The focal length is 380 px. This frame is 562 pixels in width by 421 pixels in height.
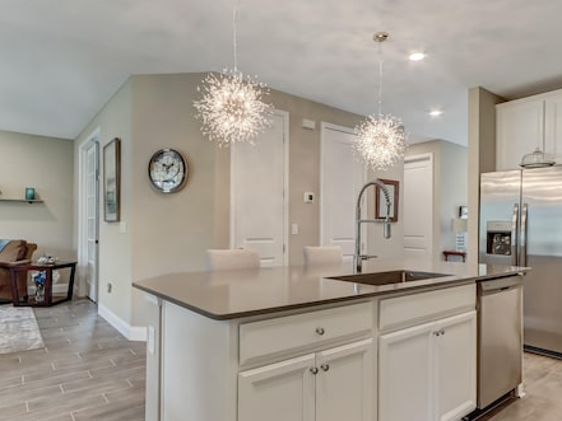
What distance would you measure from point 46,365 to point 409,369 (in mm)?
3126

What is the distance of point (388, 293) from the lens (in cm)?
166

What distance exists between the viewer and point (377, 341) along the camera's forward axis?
1669 millimetres

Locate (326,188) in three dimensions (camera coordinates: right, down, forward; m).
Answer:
(0.61, -0.28, 4.92)

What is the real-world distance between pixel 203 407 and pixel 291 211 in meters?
3.30

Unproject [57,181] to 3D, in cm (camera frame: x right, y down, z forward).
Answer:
(-398, -52, 744)

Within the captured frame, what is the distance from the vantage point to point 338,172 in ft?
16.5

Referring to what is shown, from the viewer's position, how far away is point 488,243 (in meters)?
3.90

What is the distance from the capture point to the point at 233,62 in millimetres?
3782

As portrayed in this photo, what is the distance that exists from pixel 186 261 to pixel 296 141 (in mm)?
1858

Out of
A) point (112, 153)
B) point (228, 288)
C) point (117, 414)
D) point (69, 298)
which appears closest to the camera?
point (228, 288)

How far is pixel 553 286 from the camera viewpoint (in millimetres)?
3316

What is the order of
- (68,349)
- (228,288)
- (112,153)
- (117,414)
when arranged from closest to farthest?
(228,288) → (117,414) → (68,349) → (112,153)

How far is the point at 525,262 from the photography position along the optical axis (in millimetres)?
3509

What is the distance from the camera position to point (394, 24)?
2.94 metres

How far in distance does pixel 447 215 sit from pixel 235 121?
5576mm

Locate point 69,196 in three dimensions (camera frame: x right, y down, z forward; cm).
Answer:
(-383, -24, 752)

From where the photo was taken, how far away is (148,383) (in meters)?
1.84

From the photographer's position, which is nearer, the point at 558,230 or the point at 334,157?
the point at 558,230

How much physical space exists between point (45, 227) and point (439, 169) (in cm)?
724

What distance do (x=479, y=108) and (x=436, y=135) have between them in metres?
2.48

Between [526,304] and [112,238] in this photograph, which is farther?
[112,238]

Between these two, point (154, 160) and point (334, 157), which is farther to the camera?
point (334, 157)
